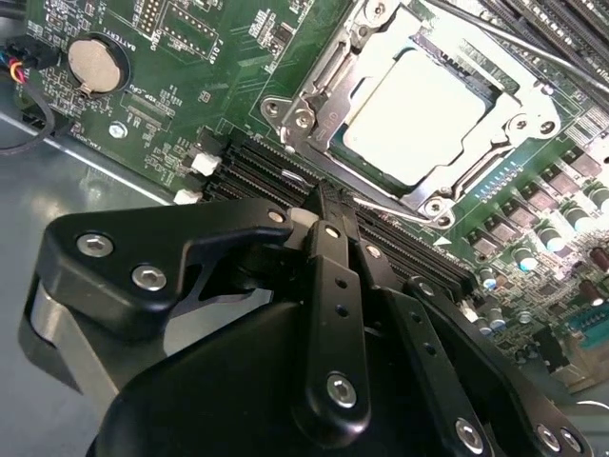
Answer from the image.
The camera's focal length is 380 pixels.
Q: what depth is the cpu cover at 519,129 at
[centimeters] Answer in JSON.
A: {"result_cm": 14.2}
Q: Please give distance of the spot at 139,58 from the cpu cover at 519,129. [centimeters] Answer in JSON.
A: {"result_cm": 14.9}
Q: I'd like the distance from the camera to the spot at 114,324. [centimeters] Answer in JSON.
A: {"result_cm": 6.7}
Q: The spot at 418,269 vs the spot at 467,36, which is nearer the lens? Answer in JSON.
A: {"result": "spot at 467,36"}
Q: Which has the lower depth value, the spot at 572,273 or the spot at 139,58? Answer in JSON.
A: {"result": "spot at 139,58"}
